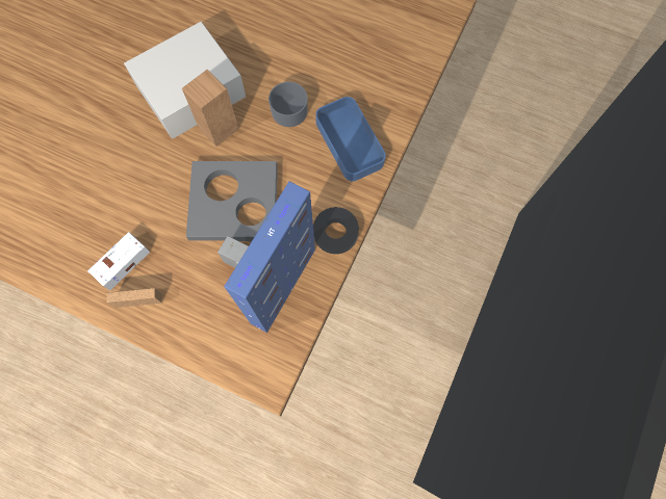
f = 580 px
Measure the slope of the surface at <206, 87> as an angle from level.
0 degrees

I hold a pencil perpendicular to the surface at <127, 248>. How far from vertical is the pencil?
0 degrees

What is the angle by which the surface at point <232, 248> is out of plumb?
90 degrees

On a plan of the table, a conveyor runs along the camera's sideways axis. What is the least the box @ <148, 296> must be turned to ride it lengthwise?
6 degrees

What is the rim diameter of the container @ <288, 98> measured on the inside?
5.7 centimeters

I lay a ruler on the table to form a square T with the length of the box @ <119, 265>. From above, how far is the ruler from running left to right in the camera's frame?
41 degrees

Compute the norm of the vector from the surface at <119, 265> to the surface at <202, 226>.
12.9 centimeters

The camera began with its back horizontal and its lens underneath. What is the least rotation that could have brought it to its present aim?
18 degrees

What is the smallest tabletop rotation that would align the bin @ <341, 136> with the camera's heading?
27 degrees

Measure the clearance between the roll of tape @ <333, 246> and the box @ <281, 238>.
0.8 centimeters

